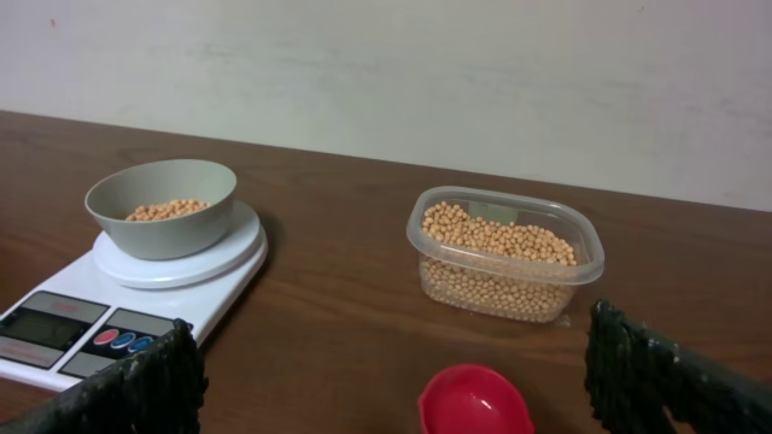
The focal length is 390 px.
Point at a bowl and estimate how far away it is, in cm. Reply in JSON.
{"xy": [162, 181], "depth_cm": 38.4}
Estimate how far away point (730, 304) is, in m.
0.377
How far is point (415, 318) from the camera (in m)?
0.339
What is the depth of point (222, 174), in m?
0.378
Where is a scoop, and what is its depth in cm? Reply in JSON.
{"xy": [471, 402], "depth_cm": 25.4}
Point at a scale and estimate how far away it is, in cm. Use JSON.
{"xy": [94, 314], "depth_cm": 29.5}
